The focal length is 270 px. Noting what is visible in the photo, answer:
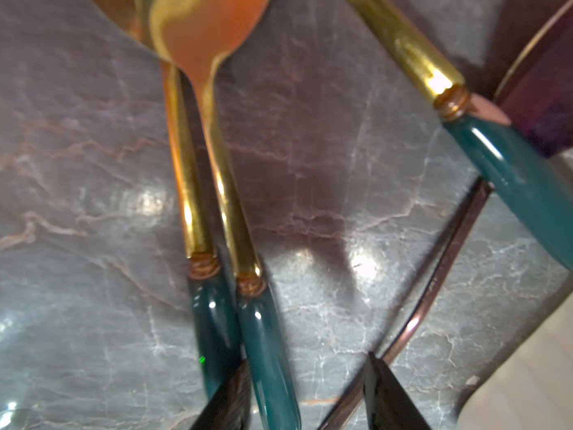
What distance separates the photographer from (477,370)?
0.125 meters

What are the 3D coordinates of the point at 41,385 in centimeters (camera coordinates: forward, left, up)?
(10.8, 8.9, -5.9)

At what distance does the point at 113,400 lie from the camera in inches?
4.54

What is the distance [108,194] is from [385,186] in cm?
7.6

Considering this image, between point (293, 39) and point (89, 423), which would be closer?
point (293, 39)

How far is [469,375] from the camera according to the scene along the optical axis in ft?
0.414

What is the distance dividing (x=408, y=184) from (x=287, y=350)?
0.075 metres

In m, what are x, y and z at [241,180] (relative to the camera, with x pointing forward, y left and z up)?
(0.076, 0.012, 0.009)

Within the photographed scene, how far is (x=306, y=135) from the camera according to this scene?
0.235 ft

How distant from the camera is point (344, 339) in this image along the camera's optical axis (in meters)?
0.108

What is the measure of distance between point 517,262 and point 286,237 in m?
0.087

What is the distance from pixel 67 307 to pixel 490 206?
13.9 centimetres

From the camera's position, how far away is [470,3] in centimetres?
6.0

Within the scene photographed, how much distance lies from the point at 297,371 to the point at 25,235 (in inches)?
3.93

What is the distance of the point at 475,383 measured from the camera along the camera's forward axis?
130 mm

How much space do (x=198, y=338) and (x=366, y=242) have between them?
0.195ft

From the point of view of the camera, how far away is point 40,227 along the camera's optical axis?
80 millimetres

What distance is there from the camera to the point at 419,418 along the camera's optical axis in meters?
0.064

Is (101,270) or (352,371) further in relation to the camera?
(352,371)

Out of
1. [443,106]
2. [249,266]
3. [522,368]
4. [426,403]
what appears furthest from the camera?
[426,403]

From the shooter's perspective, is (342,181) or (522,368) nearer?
(342,181)

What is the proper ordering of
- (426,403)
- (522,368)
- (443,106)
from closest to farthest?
(443,106) → (522,368) → (426,403)

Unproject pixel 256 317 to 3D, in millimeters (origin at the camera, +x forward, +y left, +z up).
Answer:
(86, 9, -30)
